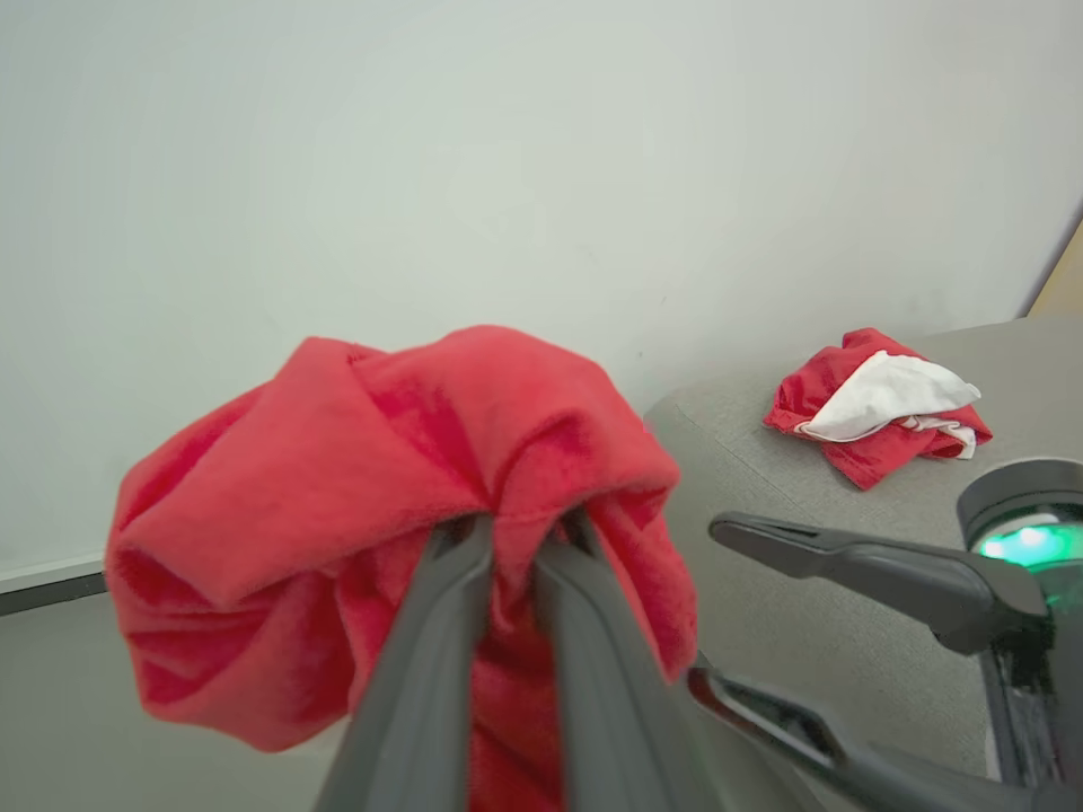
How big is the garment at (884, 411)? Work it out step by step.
Physical span ≈ 12.7 cm
Edges: (843, 472), (922, 357)
Span in the image = √((922 - 843)² + (472 - 357)²) = 140 px
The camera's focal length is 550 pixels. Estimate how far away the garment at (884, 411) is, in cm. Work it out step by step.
Distance from the camera = focal length · physical span / span in the image = 550 · 12.7 / 140 = 49.9 cm
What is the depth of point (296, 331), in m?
0.679
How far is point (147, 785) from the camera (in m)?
0.566
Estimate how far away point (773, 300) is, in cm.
99.6
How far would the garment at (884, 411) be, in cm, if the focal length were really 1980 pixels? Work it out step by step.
Distance from the camera = focal length · physical span / span in the image = 1980 · 12.7 / 140 = 179.6 cm
